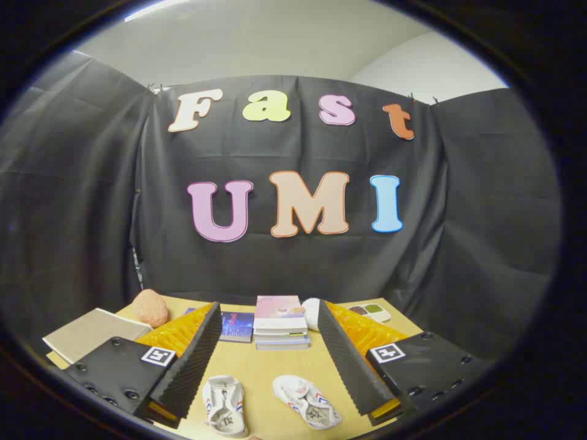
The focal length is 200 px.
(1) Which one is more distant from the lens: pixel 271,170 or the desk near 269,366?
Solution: pixel 271,170
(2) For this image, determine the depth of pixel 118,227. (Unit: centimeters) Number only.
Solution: 68.2
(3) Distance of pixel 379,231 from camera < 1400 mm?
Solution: yes
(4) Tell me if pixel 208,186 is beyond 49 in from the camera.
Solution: no
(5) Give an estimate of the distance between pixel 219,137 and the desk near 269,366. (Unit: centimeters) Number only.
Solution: 104.3
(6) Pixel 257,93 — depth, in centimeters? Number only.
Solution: 84.9
